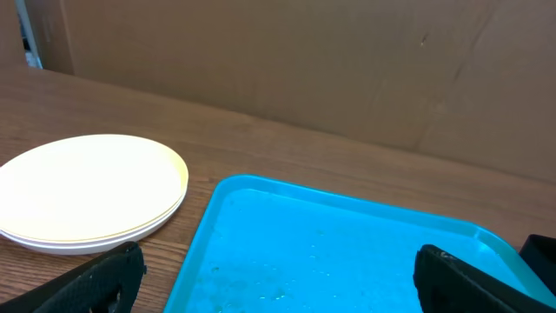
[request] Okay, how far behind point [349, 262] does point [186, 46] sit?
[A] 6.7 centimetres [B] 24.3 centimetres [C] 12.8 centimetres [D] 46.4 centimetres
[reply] B
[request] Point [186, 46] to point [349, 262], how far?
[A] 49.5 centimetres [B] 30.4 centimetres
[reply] A
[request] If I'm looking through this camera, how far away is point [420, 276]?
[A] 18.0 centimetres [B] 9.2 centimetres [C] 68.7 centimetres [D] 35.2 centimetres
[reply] B
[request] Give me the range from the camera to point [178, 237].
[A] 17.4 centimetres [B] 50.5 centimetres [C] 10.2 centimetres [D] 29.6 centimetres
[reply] D
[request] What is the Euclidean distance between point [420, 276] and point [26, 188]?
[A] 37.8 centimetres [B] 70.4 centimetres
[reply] A
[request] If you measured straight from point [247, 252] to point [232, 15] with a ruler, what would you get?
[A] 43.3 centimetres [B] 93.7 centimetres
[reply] A
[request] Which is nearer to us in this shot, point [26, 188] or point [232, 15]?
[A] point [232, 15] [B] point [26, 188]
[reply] B
